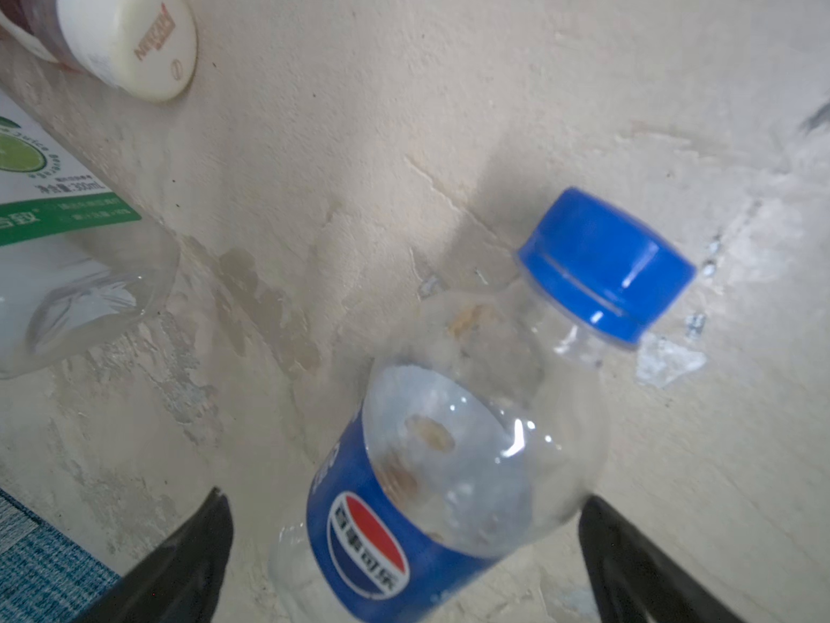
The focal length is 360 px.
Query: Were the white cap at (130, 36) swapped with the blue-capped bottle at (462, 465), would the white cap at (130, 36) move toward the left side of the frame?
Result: no
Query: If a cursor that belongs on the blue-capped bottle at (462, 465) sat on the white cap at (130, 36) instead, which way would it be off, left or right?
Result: left
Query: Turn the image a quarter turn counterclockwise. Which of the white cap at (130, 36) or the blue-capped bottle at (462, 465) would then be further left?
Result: the white cap
